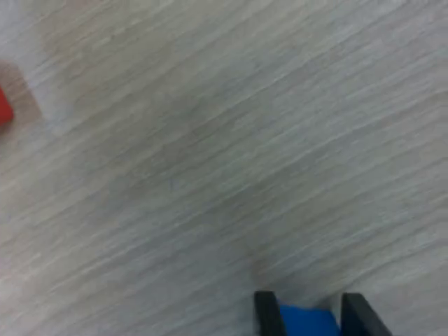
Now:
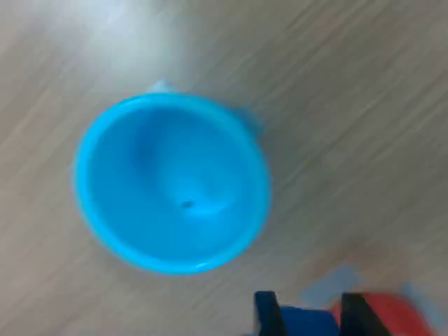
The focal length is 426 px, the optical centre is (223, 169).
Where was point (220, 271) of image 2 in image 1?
out of view
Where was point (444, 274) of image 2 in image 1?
out of view
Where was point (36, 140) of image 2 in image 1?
out of view
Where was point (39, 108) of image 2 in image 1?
out of view
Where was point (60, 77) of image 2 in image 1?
out of view
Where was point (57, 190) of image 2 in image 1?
out of view
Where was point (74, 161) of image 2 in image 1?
out of view
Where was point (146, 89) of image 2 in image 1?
out of view
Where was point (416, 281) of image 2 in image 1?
out of view
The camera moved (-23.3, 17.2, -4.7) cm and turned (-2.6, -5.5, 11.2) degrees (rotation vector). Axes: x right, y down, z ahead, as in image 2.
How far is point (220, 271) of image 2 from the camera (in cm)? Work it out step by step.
In image 1: out of view, so can't triangulate
Estimated depth ≈ 31.4 cm
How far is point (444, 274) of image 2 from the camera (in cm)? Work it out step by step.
In image 1: out of view, so can't triangulate
Estimated depth ≈ 29.5 cm
